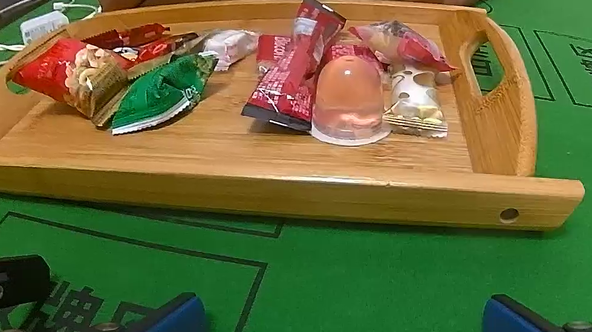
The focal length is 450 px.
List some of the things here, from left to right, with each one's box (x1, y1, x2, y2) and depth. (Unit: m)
- red snack packet: [8, 37, 127, 118]; 0.237 m
- white power adapter: [20, 9, 69, 45]; 0.377 m
- red snack packet: [84, 24, 170, 49]; 0.319 m
- green snack packet: [111, 54, 216, 135]; 0.239 m
- red snack packet: [132, 39, 175, 65]; 0.258 m
- clear candy wrapper: [197, 30, 260, 72]; 0.292 m
- red snack packet: [350, 21, 453, 72]; 0.272 m
- clear candy wrapper: [384, 65, 447, 138]; 0.232 m

